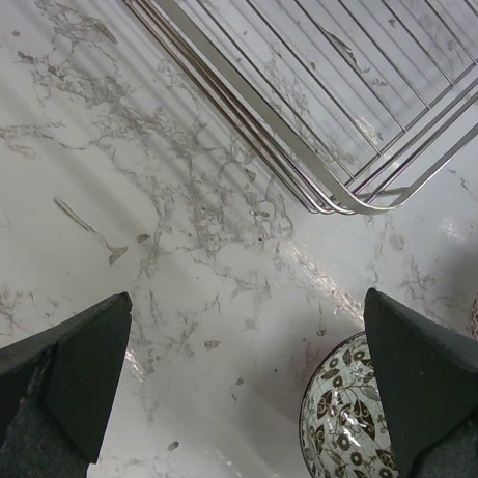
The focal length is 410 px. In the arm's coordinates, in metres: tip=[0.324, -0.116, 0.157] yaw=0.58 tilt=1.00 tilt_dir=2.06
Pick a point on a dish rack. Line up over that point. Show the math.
Dish rack: at (342, 90)
Spot straight below the gripper: (220, 300)
Gap right in the picture: about 0.098 m
Gap up in the picture: about 0.166 m
Picture right, in the arm's axes = (cos(yaw), sin(yaw)) = (cos(0.58), sin(0.58)) = (0.836, 0.548)
Picture up, in the arm's axes = (-sin(yaw), cos(yaw)) = (-0.548, 0.836)
Move = gap right * picture right + gap up * picture up = 0.098 * (0.836, 0.548) + 0.166 * (-0.548, 0.836) = (-0.009, 0.192) m
New position = tip + move = (0.324, -0.116) + (-0.009, 0.192) = (0.315, 0.076) m
Length of the move = sqrt((-0.009)^2 + 0.192^2) = 0.192 m
Already lined up (within 0.02 m)? 0.192 >= 0.02, so no
